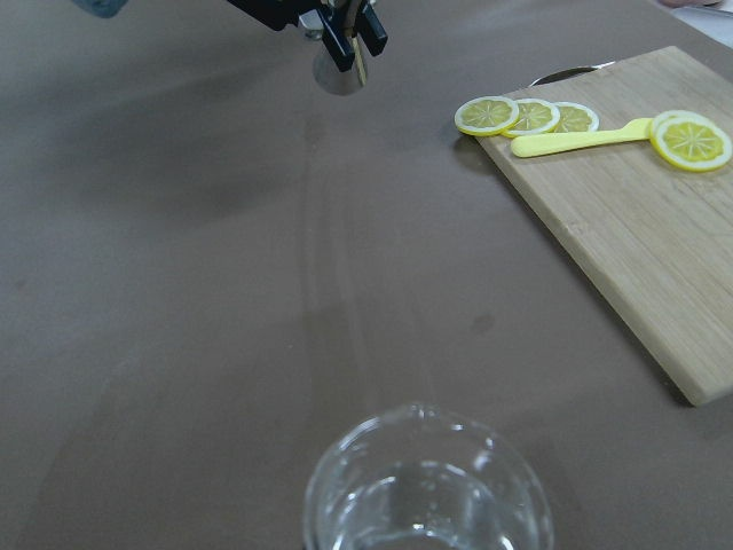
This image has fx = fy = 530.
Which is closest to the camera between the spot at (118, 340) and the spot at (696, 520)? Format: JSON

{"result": "spot at (696, 520)"}

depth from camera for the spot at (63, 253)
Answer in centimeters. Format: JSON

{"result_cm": 46.1}

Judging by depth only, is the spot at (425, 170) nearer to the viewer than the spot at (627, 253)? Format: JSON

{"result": false}

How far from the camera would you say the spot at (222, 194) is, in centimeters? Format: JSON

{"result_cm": 49.2}

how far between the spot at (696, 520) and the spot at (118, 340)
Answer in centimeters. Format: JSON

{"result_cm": 38.6}

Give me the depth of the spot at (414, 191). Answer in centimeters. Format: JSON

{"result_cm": 46.6}

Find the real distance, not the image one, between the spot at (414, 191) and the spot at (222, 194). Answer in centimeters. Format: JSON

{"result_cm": 17.7}

